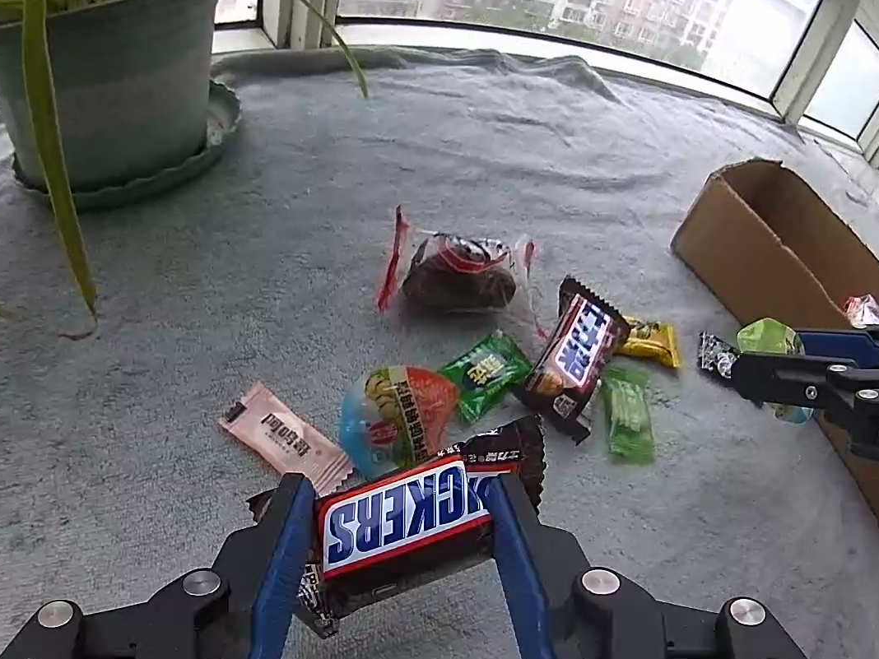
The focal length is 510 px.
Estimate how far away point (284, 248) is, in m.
0.23
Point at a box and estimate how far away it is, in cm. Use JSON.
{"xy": [760, 238], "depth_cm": 23.2}
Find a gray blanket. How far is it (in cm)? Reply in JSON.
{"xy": [6, 468], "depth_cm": 14.6}
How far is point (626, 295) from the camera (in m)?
0.26
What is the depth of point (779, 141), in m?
0.58
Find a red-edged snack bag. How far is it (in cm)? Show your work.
Position in the image: (453, 275)
Endpoints: (388, 257), (528, 290)
Apparent size = √((528 - 388)² + (290 - 257)²) = 144 px
Actual size ≈ 6.4 cm
Distance from the camera = focal length × actual size / apparent size = 510 × 6.4 / 144 = 22.7 cm
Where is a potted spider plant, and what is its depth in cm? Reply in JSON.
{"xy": [92, 37], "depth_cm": 15.4}
